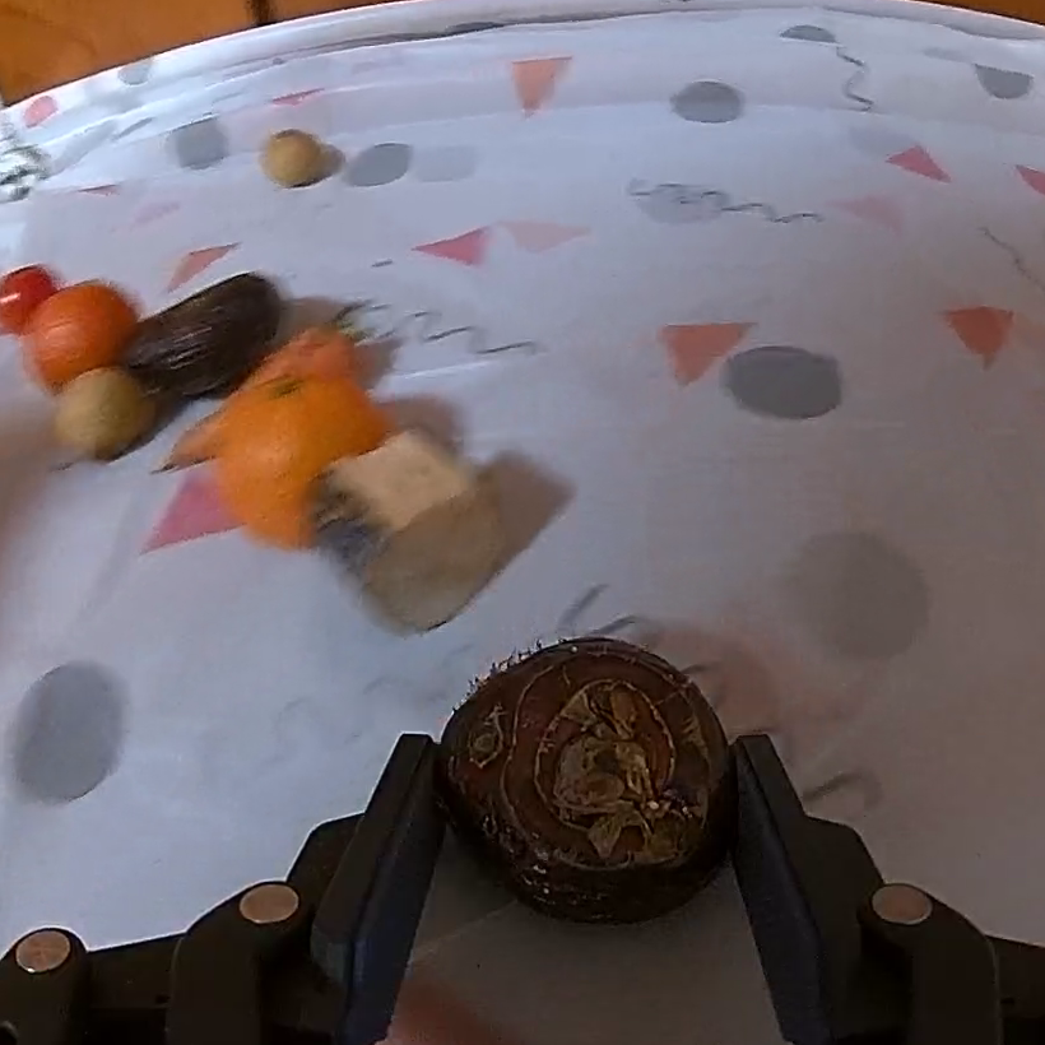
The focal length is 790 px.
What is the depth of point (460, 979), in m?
0.104
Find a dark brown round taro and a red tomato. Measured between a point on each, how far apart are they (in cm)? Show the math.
Dark brown round taro: pixel (588, 772), depth ≈ 10.3 cm
Red tomato: pixel (22, 289), depth ≈ 22.2 cm
Offset across the image ≈ 23.9 cm
Depth offset = 22.2 - 10.3 = 11.9 cm
Total distance = √(offset across the image² + depth offset²) = √(23.9² + 11.9²) = 26.7 cm
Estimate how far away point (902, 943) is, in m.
0.068
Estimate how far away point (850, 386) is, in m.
0.184
